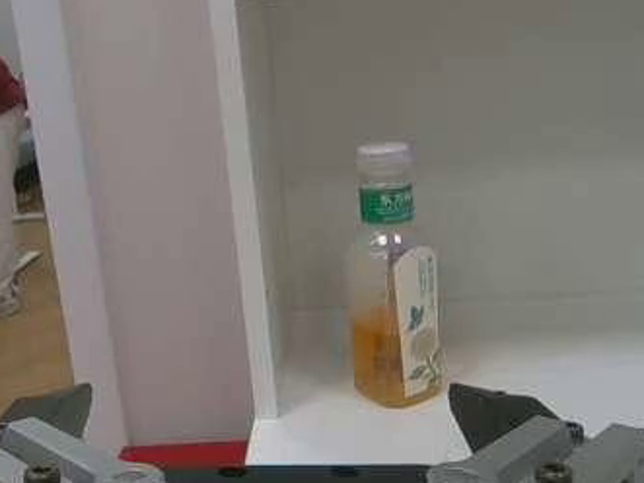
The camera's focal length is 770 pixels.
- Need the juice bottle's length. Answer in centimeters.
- Around 20.3 cm, longest side.
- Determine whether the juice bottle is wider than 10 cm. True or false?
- false
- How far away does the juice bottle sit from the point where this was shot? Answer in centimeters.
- It's roughly 57.1 cm from the lens.
